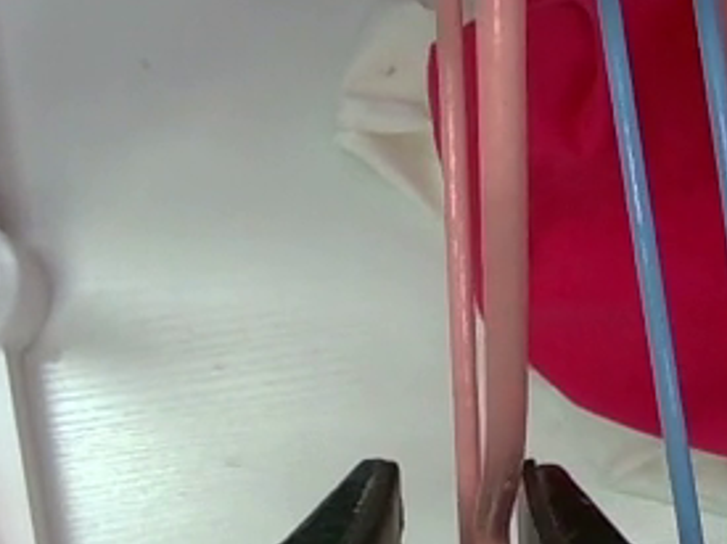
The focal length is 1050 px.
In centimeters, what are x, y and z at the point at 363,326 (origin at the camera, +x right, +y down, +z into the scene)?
(0.0, 2.2, 42.3)

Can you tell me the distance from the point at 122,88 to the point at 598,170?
0.224 metres

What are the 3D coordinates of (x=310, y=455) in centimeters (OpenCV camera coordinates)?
(-2.0, 7.2, 40.9)

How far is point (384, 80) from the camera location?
0.423 m

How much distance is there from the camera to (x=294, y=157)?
446 millimetres

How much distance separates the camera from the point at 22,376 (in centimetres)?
42.2

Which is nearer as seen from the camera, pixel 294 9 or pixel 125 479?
pixel 125 479

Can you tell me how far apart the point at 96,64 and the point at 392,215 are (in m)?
0.146

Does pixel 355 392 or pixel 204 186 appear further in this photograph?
pixel 204 186

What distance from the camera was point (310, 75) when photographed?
17.98 inches

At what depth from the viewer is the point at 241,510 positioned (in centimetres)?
40.5

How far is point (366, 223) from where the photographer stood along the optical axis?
17.14 inches

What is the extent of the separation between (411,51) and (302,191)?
0.073m

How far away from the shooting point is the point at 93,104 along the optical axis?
460mm

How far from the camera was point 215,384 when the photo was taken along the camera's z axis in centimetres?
42.0

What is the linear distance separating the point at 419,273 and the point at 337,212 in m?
0.043
